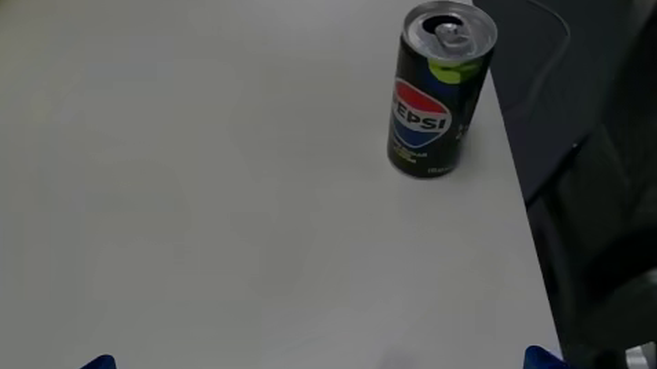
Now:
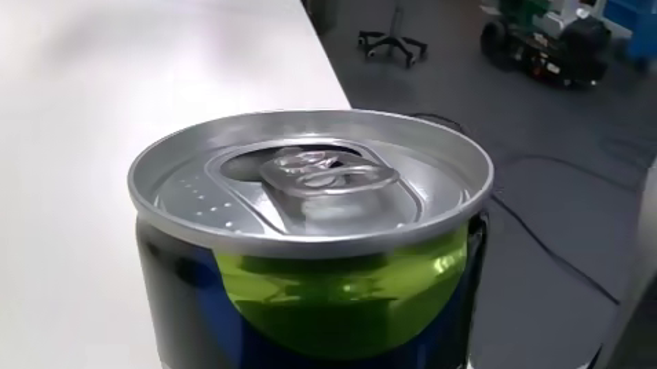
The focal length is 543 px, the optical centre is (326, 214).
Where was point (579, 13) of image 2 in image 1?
out of view
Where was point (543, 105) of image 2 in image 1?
out of view
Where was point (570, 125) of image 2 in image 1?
out of view
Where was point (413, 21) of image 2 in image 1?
out of view
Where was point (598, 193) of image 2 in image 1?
out of view
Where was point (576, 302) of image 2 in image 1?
out of view
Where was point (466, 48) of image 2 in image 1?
out of view
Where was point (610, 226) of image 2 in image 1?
out of view
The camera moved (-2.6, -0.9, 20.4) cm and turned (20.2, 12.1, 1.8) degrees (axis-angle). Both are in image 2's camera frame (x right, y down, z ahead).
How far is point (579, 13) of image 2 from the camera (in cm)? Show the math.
In image 1: out of view, so can't triangulate
Depth ≈ 304.5 cm
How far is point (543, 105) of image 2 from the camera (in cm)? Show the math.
In image 1: out of view, so can't triangulate
Depth ≈ 280.8 cm
